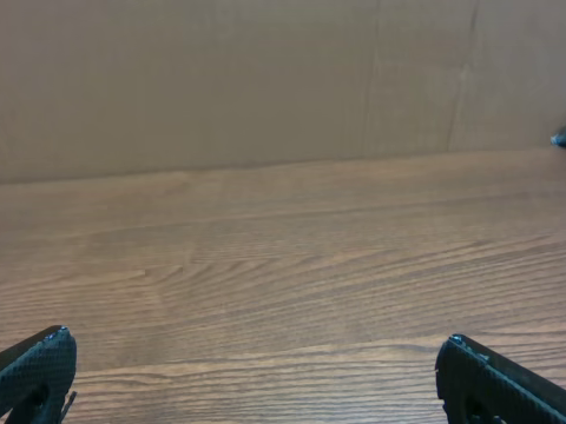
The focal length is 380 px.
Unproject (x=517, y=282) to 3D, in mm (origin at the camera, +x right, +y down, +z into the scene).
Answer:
(220, 66, 372)

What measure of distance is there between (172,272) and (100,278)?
0.238ft

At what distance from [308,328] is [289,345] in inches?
0.97

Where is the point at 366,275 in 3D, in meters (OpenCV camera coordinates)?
(0.081, 0.062, 0.382)

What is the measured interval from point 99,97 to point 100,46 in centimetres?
6.9

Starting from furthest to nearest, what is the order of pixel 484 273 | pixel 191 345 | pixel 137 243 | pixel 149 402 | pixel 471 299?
pixel 137 243 > pixel 484 273 > pixel 471 299 > pixel 191 345 > pixel 149 402

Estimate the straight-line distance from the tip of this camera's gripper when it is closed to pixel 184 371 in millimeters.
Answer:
218

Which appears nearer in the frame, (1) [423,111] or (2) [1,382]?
(2) [1,382]

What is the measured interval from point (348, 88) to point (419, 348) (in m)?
0.401

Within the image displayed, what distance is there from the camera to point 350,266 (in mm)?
393

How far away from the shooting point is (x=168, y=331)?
31.8 cm

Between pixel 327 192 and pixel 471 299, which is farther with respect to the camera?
pixel 327 192

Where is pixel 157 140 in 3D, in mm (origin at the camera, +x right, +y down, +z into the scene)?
(-194, -110, 579)

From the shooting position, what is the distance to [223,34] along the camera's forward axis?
1.695ft

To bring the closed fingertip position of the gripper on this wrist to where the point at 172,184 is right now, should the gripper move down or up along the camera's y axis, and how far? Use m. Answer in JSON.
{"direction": "up", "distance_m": 0.075}

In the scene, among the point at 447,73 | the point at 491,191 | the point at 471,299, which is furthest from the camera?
the point at 447,73

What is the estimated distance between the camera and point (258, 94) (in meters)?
0.566

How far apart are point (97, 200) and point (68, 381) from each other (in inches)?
18.98

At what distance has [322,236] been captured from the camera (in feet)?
1.455

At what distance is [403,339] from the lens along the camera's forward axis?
1.022 feet

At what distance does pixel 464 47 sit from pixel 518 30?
0.262ft

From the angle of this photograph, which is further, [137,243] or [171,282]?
[137,243]

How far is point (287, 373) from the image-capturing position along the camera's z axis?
0.283 metres

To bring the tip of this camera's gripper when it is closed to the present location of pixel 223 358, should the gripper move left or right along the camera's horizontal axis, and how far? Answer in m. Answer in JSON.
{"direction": "left", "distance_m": 0.039}

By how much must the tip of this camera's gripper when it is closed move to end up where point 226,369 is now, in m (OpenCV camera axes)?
(-0.035, 0.085, 0.191)

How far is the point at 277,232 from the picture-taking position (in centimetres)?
44.9

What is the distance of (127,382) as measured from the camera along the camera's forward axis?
27.4 centimetres
